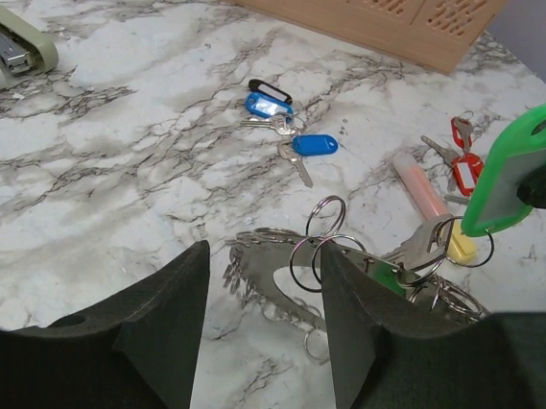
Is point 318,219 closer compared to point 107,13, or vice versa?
point 318,219

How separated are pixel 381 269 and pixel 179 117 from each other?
0.790 ft

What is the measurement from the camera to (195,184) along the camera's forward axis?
1.016ft

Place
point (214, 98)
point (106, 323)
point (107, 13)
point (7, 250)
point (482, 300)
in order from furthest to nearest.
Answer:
point (107, 13) → point (214, 98) → point (482, 300) → point (7, 250) → point (106, 323)

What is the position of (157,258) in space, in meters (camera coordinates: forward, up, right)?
(0.270, -0.039, -0.082)

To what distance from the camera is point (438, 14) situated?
1.398ft

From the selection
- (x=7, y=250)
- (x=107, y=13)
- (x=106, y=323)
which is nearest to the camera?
(x=106, y=323)

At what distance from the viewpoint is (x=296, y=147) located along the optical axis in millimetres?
352

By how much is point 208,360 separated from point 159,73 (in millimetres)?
266

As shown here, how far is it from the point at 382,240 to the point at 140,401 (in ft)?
0.913

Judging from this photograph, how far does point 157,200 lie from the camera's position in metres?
0.294

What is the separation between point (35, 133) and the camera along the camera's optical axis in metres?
0.298

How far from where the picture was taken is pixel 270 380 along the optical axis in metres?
0.247

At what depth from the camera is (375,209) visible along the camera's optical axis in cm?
34.2

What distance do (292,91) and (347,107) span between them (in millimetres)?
63

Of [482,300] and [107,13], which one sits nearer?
[482,300]

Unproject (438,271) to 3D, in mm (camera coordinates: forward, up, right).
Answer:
(323, -58, 144)

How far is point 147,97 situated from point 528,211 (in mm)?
319

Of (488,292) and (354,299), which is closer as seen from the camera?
(354,299)

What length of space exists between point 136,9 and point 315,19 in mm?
204

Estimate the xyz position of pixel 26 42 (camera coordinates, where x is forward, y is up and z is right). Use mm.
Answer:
(312, 134, -204)

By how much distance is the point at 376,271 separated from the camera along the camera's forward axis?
0.175 metres

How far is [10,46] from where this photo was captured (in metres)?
0.310
